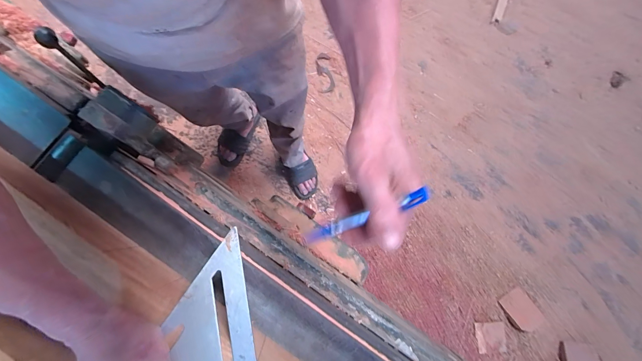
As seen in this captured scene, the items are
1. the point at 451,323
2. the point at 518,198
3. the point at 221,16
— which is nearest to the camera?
the point at 221,16

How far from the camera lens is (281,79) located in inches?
23.76

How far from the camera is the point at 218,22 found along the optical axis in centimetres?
39.9

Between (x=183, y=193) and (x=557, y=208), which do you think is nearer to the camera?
(x=183, y=193)

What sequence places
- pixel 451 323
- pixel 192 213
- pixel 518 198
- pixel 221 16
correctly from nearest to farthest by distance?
1. pixel 221 16
2. pixel 192 213
3. pixel 451 323
4. pixel 518 198

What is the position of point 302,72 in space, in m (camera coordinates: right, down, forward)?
(-0.041, -0.237, 0.642)

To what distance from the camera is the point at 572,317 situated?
114.8 cm

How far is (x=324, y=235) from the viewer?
599mm

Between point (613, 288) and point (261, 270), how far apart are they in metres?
1.503

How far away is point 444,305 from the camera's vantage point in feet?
3.514

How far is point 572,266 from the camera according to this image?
1176 mm

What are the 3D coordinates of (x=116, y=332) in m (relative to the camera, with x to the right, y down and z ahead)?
(-0.192, 0.143, 0.274)

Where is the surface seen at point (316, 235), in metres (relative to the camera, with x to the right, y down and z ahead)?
(-0.010, 0.114, 0.598)

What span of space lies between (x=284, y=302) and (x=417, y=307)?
0.791 metres

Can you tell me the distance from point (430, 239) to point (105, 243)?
3.565ft

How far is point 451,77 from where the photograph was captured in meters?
1.277

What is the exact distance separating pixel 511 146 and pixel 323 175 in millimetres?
793

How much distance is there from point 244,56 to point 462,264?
1097 millimetres

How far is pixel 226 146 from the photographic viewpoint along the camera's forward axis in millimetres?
1142

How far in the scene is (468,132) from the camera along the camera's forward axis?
1.280 metres

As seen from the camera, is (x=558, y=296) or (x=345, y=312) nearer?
(x=345, y=312)

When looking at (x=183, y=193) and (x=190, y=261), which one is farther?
(x=183, y=193)

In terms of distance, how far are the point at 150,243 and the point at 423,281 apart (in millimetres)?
984
